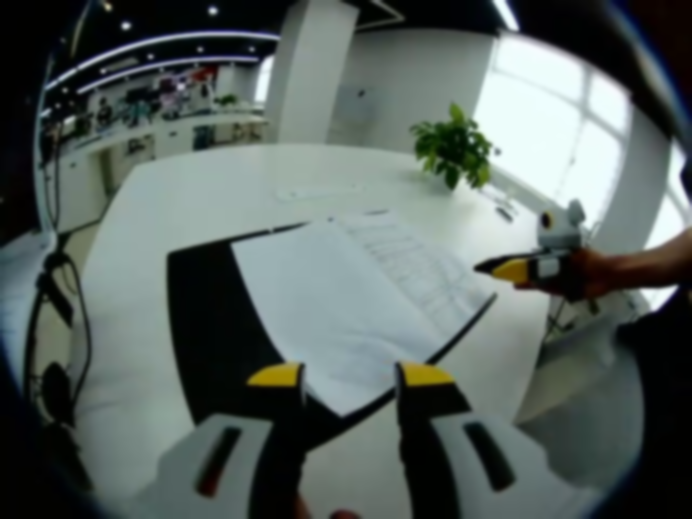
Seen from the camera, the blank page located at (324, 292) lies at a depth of 29.2 cm.
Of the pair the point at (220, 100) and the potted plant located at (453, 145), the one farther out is the point at (220, 100).
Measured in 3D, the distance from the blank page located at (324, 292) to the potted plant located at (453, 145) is 83.5 cm.
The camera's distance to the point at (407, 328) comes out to 26.7 cm.
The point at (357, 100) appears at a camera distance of 282.6 cm.
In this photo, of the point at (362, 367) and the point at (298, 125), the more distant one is the point at (298, 125).
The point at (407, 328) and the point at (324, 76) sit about 306.5 cm from each other.
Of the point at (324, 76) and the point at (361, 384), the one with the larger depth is the point at (324, 76).
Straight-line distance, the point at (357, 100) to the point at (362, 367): 362.3 cm.
